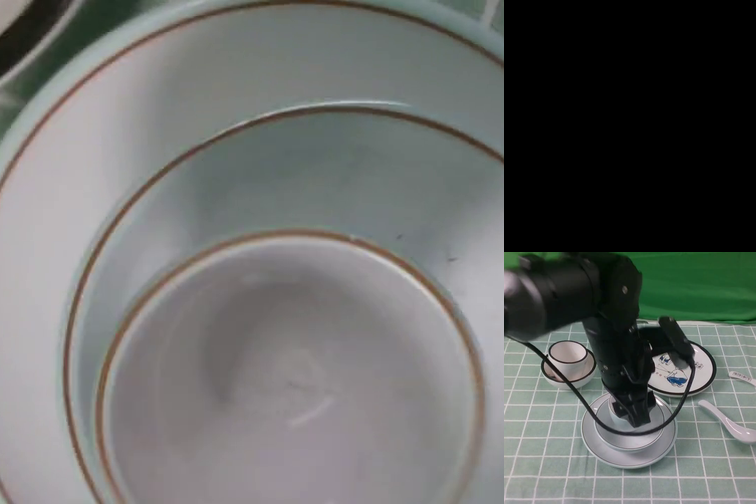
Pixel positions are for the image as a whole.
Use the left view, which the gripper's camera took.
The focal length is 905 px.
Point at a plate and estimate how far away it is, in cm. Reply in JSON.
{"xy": [5, 332], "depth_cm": 23.0}
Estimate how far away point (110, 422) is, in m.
0.24
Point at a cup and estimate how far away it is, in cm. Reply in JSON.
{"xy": [286, 412], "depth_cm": 24.5}
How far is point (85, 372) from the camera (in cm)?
23.9
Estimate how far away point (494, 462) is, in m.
0.24
